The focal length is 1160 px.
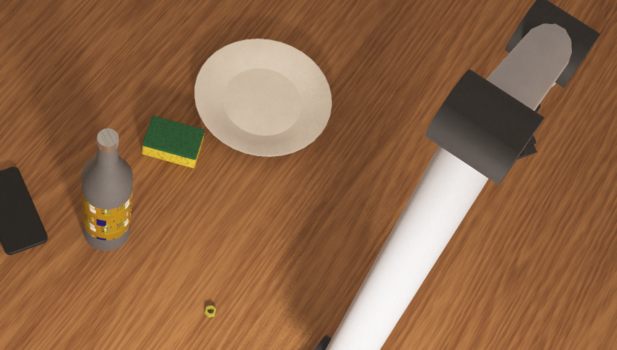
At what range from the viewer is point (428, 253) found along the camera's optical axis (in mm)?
1379

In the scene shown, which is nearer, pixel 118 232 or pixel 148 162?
pixel 118 232

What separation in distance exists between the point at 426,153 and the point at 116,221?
586 millimetres

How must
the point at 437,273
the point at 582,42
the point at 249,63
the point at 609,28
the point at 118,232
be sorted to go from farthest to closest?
the point at 609,28 > the point at 249,63 > the point at 437,273 > the point at 118,232 > the point at 582,42

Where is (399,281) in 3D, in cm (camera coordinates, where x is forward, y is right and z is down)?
(143.3, 11.3, 13.2)

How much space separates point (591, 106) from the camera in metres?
2.174

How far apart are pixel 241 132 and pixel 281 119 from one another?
77 millimetres

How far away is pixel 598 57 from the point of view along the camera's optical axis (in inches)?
87.86

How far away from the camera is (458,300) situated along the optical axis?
1.938 metres

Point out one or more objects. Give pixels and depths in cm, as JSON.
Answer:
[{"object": "plate", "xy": [263, 98], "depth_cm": 206.3}, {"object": "phone", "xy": [18, 214], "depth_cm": 187.8}]

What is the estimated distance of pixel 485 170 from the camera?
1.214m

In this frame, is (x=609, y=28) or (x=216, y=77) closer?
(x=216, y=77)

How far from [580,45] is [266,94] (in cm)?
70.8

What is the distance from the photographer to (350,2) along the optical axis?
7.218 feet

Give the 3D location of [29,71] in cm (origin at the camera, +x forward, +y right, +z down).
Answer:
(201.7, -48.6, -17.9)

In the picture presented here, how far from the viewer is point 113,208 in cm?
175.2

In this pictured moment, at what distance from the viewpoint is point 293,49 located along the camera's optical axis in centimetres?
210.2

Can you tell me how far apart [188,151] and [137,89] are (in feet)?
0.557
